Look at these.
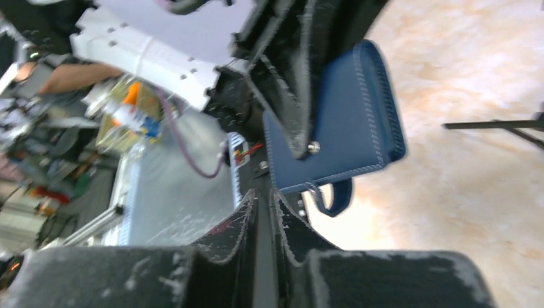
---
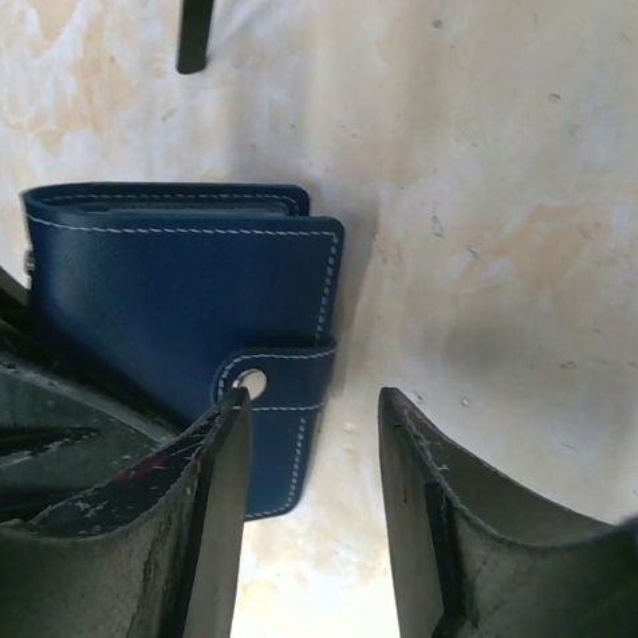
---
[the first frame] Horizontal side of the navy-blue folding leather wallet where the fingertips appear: left
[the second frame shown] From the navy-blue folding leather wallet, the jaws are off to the right as seen in the photo.
